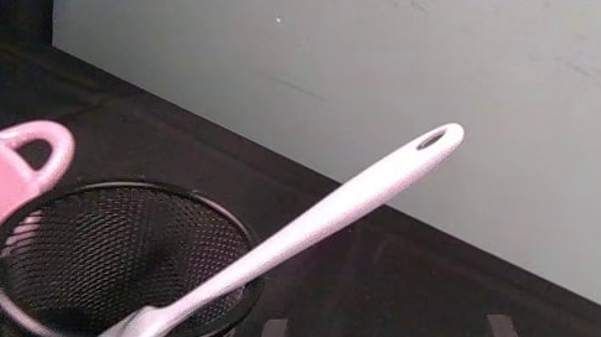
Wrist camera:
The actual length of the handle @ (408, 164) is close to 12.4 centimeters.
